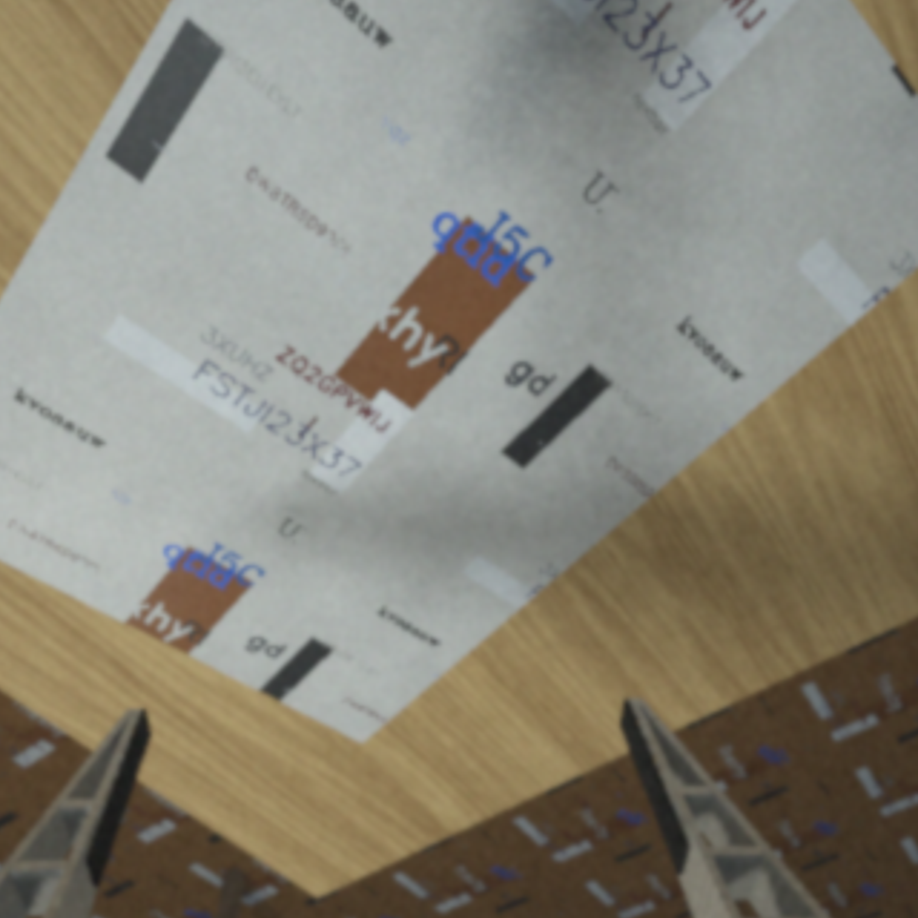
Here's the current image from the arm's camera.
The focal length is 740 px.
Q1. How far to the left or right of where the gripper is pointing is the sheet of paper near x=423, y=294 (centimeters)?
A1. 1.3 cm to the right

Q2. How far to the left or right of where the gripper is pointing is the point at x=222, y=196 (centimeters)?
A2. 4.4 cm to the left

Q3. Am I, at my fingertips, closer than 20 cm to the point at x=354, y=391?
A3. Yes

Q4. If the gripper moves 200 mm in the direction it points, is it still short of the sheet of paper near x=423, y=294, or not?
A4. No

